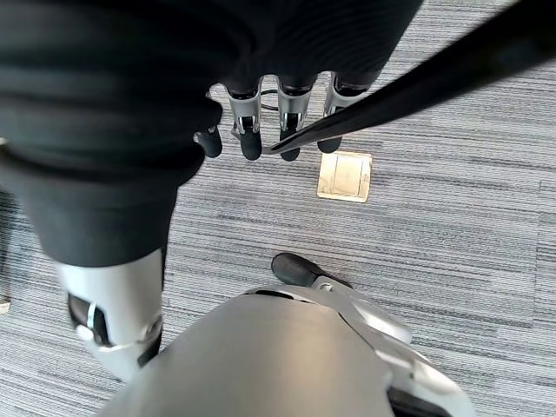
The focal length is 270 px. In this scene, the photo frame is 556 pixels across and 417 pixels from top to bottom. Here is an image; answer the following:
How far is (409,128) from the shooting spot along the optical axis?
1.800 ft

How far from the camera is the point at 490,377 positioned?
1.654 feet

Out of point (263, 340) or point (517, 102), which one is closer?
point (263, 340)

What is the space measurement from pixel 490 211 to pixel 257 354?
0.61 m

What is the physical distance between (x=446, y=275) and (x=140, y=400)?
1.944ft

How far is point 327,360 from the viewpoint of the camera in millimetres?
79

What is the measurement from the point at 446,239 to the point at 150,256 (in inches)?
23.31

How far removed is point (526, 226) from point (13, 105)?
0.70 metres

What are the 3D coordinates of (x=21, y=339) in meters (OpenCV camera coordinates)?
(-0.576, 0.280, 0.646)

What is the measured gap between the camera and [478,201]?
20.52 inches

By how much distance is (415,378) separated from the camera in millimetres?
91

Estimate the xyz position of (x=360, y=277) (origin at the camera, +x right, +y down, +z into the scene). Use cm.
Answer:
(18.7, 11.1, 54.0)

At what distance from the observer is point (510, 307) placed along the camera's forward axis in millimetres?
504

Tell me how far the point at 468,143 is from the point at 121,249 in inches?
25.25

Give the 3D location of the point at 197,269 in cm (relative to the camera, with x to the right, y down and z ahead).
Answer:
(-14.4, 10.4, 58.7)

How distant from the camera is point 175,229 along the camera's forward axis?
1.989 ft

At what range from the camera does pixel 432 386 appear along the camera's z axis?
9.0cm

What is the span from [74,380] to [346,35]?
2.663 feet

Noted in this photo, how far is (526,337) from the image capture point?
1.635ft

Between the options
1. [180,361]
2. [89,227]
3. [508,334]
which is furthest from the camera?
[508,334]

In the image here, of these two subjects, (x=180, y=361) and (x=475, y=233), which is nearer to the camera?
(x=180, y=361)

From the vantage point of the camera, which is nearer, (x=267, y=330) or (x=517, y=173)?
(x=267, y=330)

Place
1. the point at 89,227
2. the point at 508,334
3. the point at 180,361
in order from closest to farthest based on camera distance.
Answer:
the point at 89,227 < the point at 180,361 < the point at 508,334
